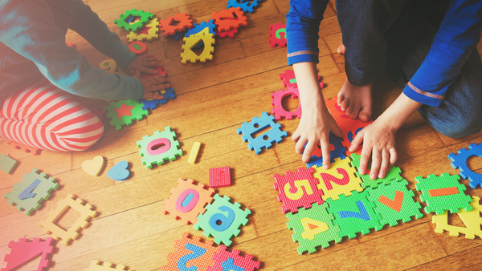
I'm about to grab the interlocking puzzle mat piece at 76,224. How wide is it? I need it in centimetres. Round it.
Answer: 15 cm.
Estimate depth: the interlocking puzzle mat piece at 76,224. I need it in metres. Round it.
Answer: 0.94 m.
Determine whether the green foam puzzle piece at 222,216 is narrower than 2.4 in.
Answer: No.
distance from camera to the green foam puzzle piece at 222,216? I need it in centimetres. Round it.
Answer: 90 cm.
